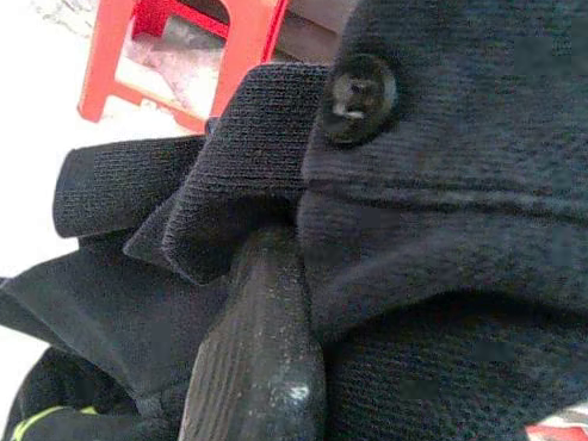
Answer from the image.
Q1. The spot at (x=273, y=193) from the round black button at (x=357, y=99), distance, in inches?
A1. 0.9 in.

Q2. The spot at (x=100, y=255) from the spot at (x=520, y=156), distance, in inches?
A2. 4.8 in.

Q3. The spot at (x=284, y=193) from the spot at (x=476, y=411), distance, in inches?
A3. 1.6 in.

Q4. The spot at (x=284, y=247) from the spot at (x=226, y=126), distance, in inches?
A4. 0.9 in.

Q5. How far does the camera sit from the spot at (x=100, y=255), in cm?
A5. 14.1 cm.

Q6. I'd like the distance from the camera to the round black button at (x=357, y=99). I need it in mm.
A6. 61 mm.

